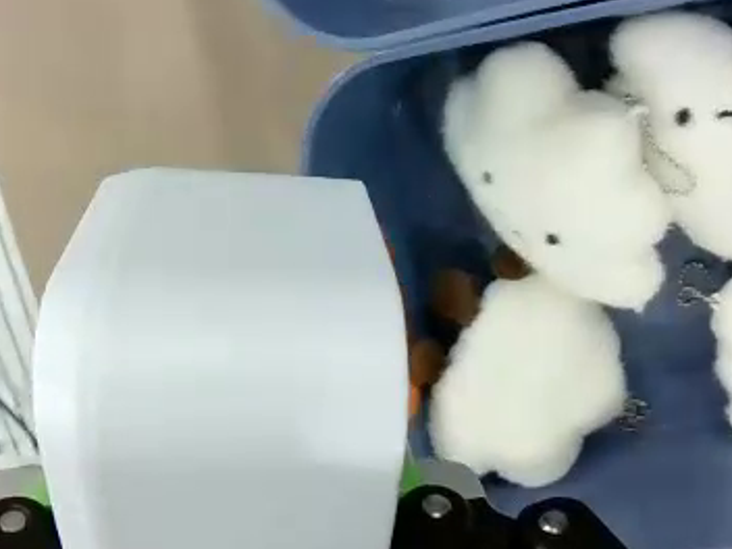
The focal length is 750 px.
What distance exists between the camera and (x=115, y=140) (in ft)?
1.218

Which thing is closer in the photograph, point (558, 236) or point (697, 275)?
point (558, 236)

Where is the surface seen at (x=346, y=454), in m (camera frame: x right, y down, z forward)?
(-0.002, 0.021, 0.088)

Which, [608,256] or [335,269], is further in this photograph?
[608,256]

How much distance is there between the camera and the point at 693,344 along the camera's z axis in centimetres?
31.6

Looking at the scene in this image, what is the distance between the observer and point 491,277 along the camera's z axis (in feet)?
1.065

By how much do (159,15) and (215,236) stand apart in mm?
284

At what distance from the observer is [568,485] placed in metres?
0.308

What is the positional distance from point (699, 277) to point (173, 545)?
27.3 cm

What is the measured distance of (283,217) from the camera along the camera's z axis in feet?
0.338

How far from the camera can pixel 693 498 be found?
0.911ft

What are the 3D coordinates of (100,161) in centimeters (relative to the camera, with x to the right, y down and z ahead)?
(-14.0, -5.9, 37.8)

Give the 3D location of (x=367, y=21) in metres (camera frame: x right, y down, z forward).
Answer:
(0.001, -0.090, 0.260)

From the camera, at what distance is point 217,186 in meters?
0.108

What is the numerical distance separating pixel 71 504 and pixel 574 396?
238mm

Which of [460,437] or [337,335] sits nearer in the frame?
[337,335]

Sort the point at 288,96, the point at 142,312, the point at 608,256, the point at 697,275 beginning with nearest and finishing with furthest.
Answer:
the point at 142,312, the point at 608,256, the point at 697,275, the point at 288,96

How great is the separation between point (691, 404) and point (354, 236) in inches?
10.89

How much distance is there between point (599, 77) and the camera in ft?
0.918

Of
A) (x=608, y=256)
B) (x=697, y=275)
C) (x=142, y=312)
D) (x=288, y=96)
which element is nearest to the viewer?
(x=142, y=312)

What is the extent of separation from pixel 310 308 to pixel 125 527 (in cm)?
3.6

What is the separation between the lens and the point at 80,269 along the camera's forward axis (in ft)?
0.282

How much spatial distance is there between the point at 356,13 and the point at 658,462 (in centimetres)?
22.6
